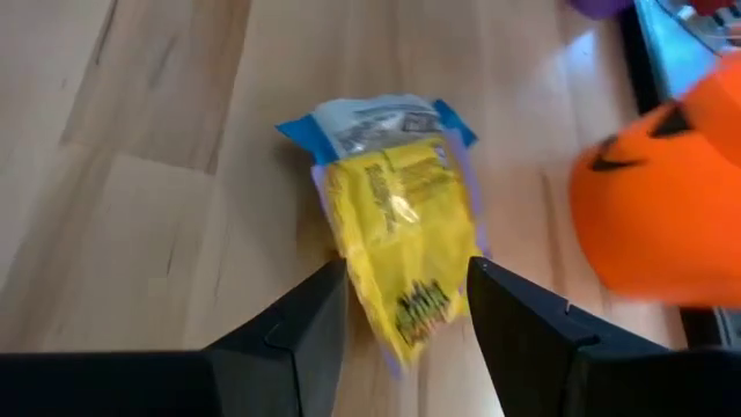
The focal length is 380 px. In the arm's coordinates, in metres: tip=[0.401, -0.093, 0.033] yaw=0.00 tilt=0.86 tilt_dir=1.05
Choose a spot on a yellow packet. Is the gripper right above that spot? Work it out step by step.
Yellow packet: pixel (404, 236)
Spot straight below the gripper: (373, 284)
Error right in the image ≈ 0.010 m
Error up in the image ≈ 0.018 m
Image right, in the arm's axes = (cos(yaw), sin(yaw)) = (cos(0.00), sin(0.00)) = (1.000, 0.000)
Image up, in the arm's axes = (-sin(yaw), cos(yaw)) = (0.000, 1.000)
Move = error right · image right + error up · image up = 0.010 · (1.000, 0.000) + 0.018 · (0.000, 1.000) = (0.010, 0.018) m
New position = tip + move = (0.401, -0.093) + (0.010, 0.018) = (0.411, -0.075) m
Distance to move = √(0.010² + 0.018²) = 0.021 m
Lined up (within 0.02 m)? 0.021 ≥ 0.02, so no
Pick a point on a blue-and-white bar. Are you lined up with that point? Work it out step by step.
Blue-and-white bar: pixel (376, 116)
Spot straight below the gripper: (373, 284)
Error right in the image ≈ -0.002 m
Error up in the image ≈ 0.064 m
Image right, in the arm's axes = (cos(yaw), sin(yaw)) = (cos(0.00), sin(0.00)) = (1.000, 0.000)
Image up, in the arm's axes = (-sin(yaw), cos(yaw)) = (0.000, 1.000)
Move = error right · image right + error up · image up = -0.002 · (1.000, 0.000) + 0.064 · (0.000, 1.000) = (-0.002, 0.064) m
New position = tip + move = (0.401, -0.093) + (-0.002, 0.064) = (0.399, -0.029) m
Distance to move = √((-0.002)² + 0.064²) = 0.064 m
Lined up (within 0.02 m)? 0.064 ≥ 0.02, so no
